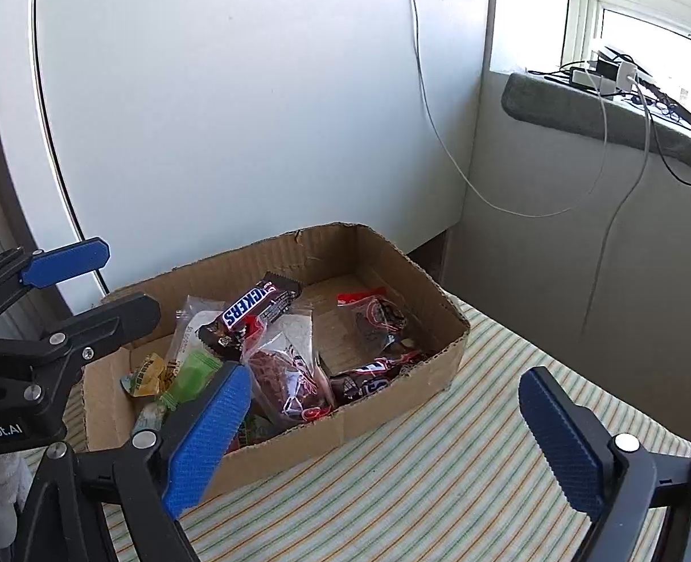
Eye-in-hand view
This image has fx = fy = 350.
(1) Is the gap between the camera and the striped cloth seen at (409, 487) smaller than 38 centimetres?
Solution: Yes.
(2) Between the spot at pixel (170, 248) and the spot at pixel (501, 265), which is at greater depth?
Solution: spot at pixel (501, 265)
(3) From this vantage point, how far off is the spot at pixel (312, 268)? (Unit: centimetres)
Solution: 33.2
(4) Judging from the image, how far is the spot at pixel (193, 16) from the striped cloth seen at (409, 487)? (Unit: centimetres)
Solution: 38.2
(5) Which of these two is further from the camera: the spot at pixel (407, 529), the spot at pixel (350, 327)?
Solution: spot at pixel (350, 327)
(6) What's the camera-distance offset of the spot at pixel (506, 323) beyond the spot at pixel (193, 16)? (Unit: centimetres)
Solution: 48.1
